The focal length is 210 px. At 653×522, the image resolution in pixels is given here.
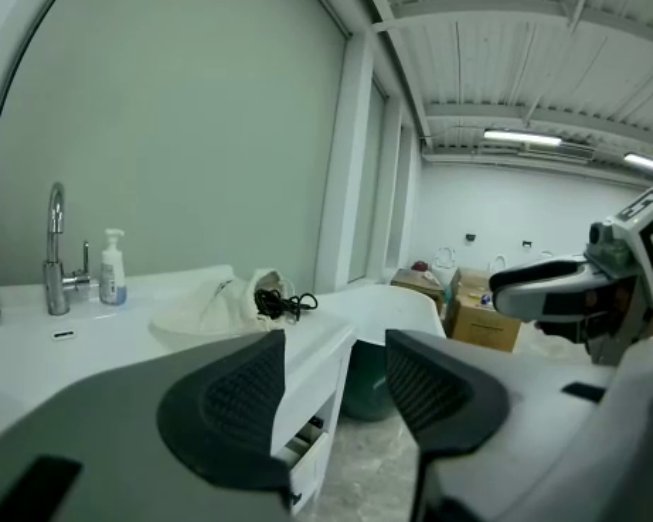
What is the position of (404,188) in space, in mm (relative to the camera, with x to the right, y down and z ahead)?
(1202, -1096, 3025)

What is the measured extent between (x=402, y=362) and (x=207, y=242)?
2.928 ft

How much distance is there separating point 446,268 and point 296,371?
426.2 centimetres

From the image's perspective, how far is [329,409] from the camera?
1.658 ft

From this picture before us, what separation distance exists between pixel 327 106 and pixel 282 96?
0.480m

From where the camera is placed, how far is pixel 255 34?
2.133ft

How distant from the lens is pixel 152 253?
2.063 feet

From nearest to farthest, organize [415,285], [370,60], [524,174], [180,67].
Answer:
[180,67] → [370,60] → [415,285] → [524,174]

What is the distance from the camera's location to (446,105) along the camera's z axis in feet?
7.896

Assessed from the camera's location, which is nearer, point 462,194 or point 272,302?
point 272,302

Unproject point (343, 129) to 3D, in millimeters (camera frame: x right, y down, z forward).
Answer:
(116, -952, 1361)

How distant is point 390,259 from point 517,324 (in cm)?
200.5

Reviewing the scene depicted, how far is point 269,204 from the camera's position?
3.467 feet

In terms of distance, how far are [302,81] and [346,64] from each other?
0.643 meters

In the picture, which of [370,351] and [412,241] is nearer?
[370,351]

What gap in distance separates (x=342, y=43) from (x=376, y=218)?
1.802 m

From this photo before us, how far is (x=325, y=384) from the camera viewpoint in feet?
1.367

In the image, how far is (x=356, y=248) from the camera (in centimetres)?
215.4

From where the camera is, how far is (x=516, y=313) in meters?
0.142

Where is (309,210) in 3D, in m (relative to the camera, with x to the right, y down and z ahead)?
(-0.113, -0.329, 1.358)

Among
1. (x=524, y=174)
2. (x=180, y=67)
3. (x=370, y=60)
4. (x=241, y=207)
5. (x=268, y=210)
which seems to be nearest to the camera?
(x=180, y=67)

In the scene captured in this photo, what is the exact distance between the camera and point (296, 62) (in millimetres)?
915

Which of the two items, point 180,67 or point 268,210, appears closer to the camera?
point 180,67
